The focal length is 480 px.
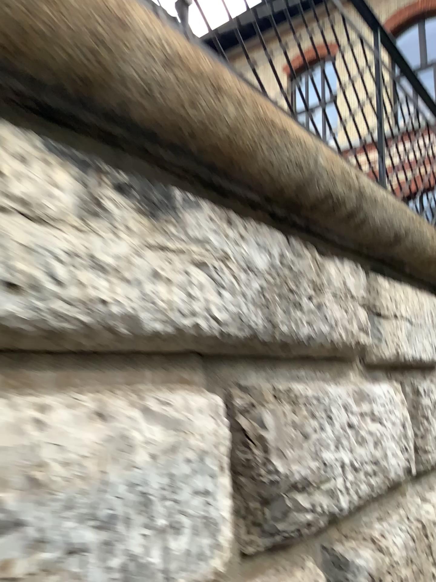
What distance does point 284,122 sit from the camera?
3.65ft

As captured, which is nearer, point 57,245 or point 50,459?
point 50,459

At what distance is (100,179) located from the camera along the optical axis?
82cm

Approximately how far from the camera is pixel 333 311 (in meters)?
1.43

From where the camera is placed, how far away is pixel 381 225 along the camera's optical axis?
1.65 metres

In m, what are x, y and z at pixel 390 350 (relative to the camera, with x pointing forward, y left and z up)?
(1.74, -0.63, -0.24)

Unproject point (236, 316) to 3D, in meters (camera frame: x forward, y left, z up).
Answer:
(1.05, -0.04, -0.07)

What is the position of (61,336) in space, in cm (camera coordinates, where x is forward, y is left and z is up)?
(76, 24, -8)

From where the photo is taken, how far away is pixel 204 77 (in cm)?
90

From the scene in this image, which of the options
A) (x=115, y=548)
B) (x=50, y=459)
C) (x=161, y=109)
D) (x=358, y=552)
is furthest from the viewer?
(x=358, y=552)

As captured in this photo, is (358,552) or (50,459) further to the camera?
(358,552)

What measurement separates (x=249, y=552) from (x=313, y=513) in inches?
7.5

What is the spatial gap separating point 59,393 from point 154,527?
0.27 m

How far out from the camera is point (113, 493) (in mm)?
732

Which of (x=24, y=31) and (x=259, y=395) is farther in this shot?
(x=259, y=395)

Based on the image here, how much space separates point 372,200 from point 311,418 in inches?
28.1

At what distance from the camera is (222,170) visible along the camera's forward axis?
1129mm

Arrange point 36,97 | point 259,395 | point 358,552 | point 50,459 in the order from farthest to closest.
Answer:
point 358,552, point 259,395, point 36,97, point 50,459

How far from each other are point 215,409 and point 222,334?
0.15 m

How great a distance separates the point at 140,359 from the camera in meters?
0.94

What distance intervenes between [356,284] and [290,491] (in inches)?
29.5

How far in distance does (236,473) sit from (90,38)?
0.86m

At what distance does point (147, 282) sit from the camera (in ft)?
2.81
